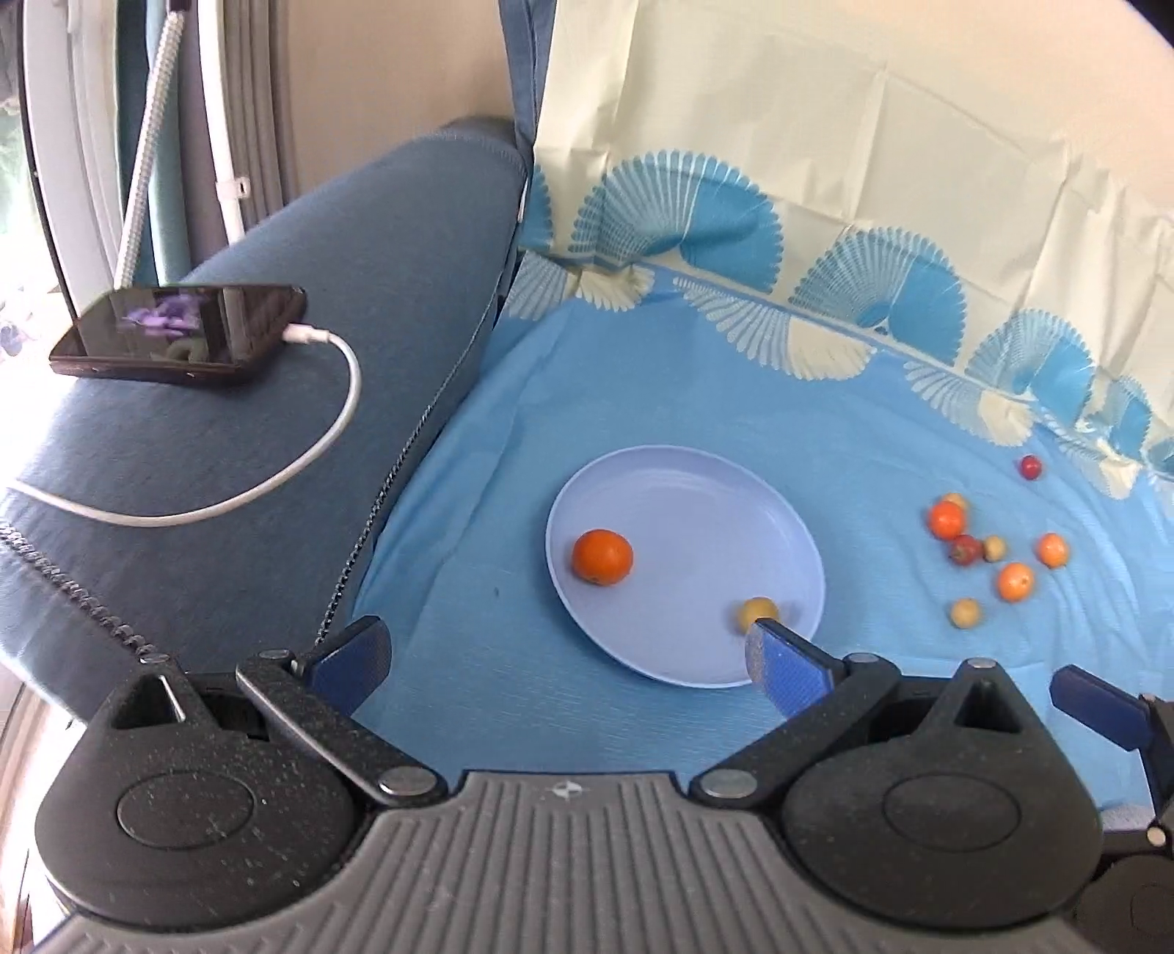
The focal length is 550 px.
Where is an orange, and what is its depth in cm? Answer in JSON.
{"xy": [601, 558], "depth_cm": 33.0}
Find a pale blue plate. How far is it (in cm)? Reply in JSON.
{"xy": [715, 538], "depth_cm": 38.0}
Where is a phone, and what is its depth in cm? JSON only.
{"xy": [181, 332], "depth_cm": 21.1}
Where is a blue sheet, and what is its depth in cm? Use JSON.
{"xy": [495, 680], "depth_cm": 29.5}
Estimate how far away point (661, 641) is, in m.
0.324
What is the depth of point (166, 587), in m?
0.163
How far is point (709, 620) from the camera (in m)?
0.336
